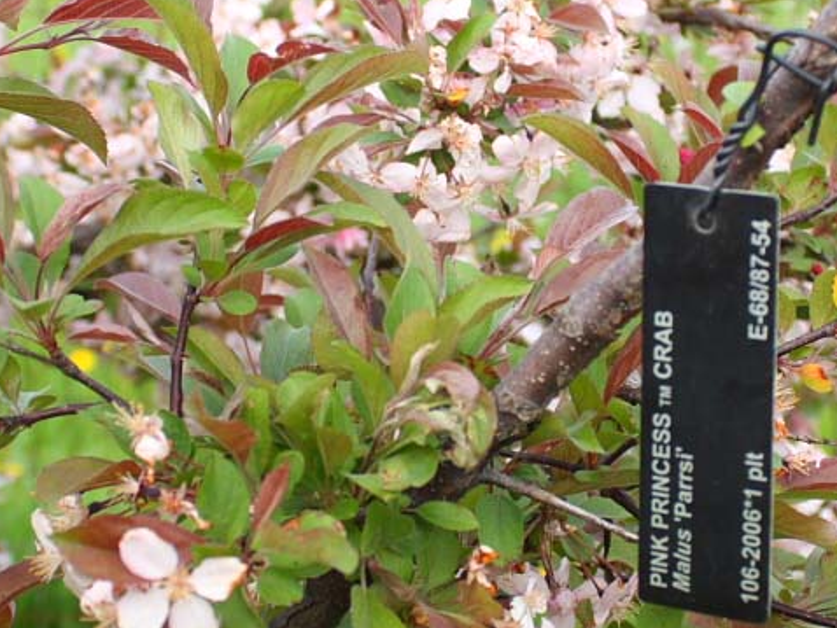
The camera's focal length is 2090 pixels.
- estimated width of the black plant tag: 27mm
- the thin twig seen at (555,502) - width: 3mm
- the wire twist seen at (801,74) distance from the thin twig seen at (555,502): 111mm
